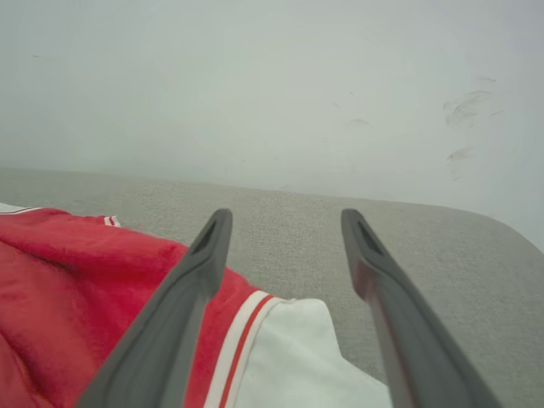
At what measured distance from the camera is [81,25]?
0.504 metres

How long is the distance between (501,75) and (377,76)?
0.218 m

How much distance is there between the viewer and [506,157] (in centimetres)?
52.1

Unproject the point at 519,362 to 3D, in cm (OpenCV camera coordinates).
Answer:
(18.7, 12.0, 19.2)

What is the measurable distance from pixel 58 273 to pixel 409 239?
1.110ft

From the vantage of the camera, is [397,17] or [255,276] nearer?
[255,276]

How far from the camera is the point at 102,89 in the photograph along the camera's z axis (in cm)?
55.9

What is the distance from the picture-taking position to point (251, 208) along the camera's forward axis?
1.177 ft

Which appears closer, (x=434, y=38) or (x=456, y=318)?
(x=456, y=318)

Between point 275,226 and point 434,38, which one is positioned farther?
point 434,38

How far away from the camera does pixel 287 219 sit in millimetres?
339

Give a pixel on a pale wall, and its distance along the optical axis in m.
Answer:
(262, 84), 0.517 m

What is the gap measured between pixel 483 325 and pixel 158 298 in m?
0.265

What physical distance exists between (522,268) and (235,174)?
1.662 ft

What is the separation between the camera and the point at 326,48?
474 millimetres

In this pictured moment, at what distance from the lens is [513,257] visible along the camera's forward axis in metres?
0.303

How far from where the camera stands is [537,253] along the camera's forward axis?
1.042 ft

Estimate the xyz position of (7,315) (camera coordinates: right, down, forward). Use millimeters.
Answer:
(-160, 68, 165)
